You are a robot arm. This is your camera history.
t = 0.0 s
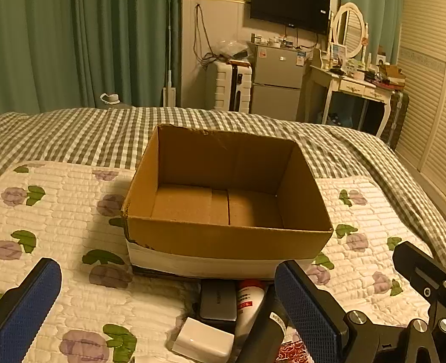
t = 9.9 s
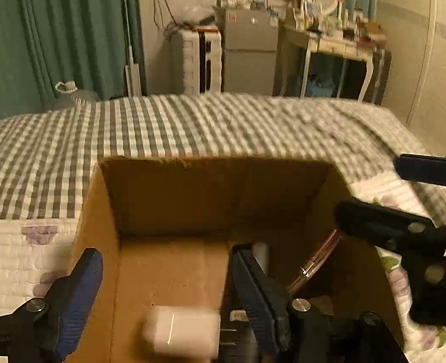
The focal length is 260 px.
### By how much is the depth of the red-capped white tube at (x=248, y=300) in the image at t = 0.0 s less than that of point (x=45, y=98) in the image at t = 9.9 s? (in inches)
57.9

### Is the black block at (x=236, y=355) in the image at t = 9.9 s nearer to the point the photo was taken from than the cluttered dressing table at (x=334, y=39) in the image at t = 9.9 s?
Yes

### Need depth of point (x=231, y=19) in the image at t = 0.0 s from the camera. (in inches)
76.1

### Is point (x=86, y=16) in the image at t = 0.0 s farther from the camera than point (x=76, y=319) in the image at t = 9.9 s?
Yes

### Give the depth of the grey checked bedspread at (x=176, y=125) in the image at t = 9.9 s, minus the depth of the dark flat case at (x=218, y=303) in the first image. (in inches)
5.5

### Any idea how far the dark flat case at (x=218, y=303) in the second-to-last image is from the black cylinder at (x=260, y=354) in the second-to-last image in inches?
3.4

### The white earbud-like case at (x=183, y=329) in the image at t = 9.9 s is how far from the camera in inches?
7.3

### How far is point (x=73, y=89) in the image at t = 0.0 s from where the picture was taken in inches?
74.1

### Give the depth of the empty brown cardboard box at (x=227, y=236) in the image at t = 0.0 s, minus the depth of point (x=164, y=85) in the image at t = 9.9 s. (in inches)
-71.1

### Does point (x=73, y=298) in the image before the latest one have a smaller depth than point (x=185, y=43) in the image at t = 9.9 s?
Yes

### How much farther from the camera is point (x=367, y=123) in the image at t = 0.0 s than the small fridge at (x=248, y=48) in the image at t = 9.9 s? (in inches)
27.7

